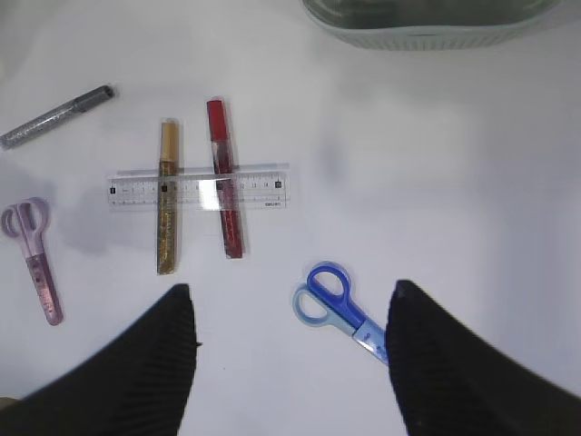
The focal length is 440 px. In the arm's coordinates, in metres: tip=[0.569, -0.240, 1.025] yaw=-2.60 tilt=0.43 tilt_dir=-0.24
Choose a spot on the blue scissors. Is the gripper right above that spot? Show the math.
Blue scissors: pixel (343, 315)
Where the gripper would land: (374, 196)
Offset right in the picture ≈ -0.021 m
Offset up in the picture ≈ -0.093 m
Picture right, in the arm's axes = (cos(yaw), sin(yaw)) = (cos(-2.60), sin(-2.60)) = (-0.857, -0.516)
Picture up, in the arm's axes = (-sin(yaw), cos(yaw)) = (0.516, -0.857)
Move = offset right * picture right + offset up * picture up = -0.021 * (-0.857, -0.516) + (-0.093) * (0.516, -0.857) = (-0.030, 0.091) m
New position = tip + move = (0.569, -0.240) + (-0.030, 0.091) = (0.539, -0.149) m
Length of the move = sqrt((-0.030)^2 + 0.091^2) = 0.096 m
Lined up (within 0.02 m)? 0.096 >= 0.02, so no
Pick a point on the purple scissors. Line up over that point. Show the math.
Purple scissors: pixel (19, 224)
Where the gripper would land: (374, 196)
Offset right in the picture ≈ -0.337 m
Offset up in the picture ≈ -0.039 m
Picture right, in the arm's axes = (cos(yaw), sin(yaw)) = (cos(-2.60), sin(-2.60)) = (-0.857, -0.516)
Picture up, in the arm's axes = (-sin(yaw), cos(yaw)) = (0.516, -0.857)
Move = offset right * picture right + offset up * picture up = -0.337 * (-0.857, -0.516) + (-0.039) * (0.516, -0.857) = (0.269, 0.207) m
New position = tip + move = (0.569, -0.240) + (0.269, 0.207) = (0.838, -0.033) m
Length of the move = sqrt(0.269^2 + 0.207^2) = 0.339 m
Lined up already (within 0.02 m)? 0.339 >= 0.02, so no
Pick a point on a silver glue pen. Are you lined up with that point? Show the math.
Silver glue pen: pixel (83, 104)
Where the gripper would land: (374, 196)
Offset right in the picture ≈ -0.256 m
Offset up in the picture ≈ 0.073 m
Picture right, in the arm's axes = (cos(yaw), sin(yaw)) = (cos(-2.60), sin(-2.60)) = (-0.857, -0.516)
Picture up, in the arm's axes = (-sin(yaw), cos(yaw)) = (0.516, -0.857)
Move = offset right * picture right + offset up * picture up = -0.256 * (-0.857, -0.516) + 0.073 * (0.516, -0.857) = (0.257, 0.070) m
New position = tip + move = (0.569, -0.240) + (0.257, 0.070) = (0.826, -0.170) m
Length of the move = sqrt(0.257^2 + 0.070^2) = 0.266 m
Lined up (within 0.02 m)? 0.266 >= 0.02, so no
